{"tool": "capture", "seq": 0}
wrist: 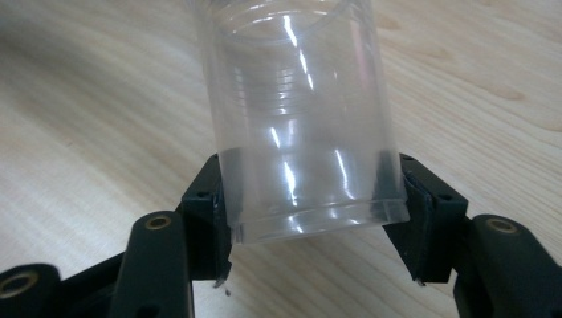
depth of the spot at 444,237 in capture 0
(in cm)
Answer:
about 7.3 cm
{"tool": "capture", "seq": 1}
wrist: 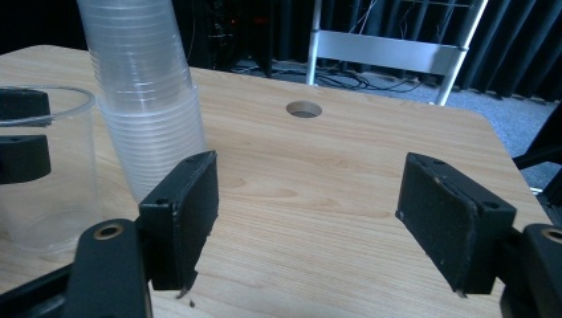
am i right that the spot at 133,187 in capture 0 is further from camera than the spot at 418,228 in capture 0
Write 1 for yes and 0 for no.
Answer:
1
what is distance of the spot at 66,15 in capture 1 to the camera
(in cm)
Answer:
about 130.1 cm
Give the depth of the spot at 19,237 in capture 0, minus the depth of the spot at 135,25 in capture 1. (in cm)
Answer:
-3.8 cm
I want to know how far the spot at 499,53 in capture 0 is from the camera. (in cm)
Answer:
about 17.7 cm
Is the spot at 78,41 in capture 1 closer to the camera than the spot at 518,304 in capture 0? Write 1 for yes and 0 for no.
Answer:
0
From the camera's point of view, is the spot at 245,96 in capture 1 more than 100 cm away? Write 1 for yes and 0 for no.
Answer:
0
